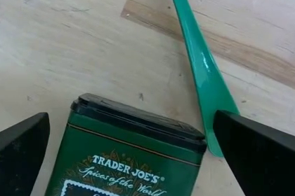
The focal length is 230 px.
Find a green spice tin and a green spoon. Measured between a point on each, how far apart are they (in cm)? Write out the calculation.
Green spice tin: pixel (128, 166), depth ~ 8.8 cm
Green spoon: pixel (200, 65), depth ~ 11.5 cm
Offset in the image plane ~ 5.6 cm
Depth offset = 11.5 - 8.8 = 2.7 cm
Straight-line distance = sqrt(offset in the image plane**2 + depth offset**2) = sqrt(5.6**2 + 2.7**2) = 6.2 cm
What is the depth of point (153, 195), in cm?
8.8
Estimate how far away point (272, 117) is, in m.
0.12
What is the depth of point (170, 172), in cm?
8.7
